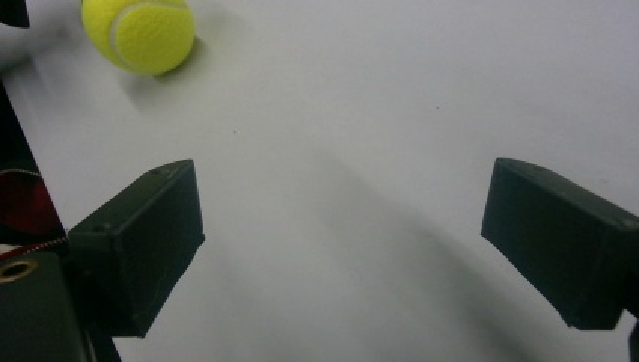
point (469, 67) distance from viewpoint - 16.6 centimetres
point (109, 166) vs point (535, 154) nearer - point (535, 154)
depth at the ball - 19.6 centimetres
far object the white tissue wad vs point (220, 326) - not found
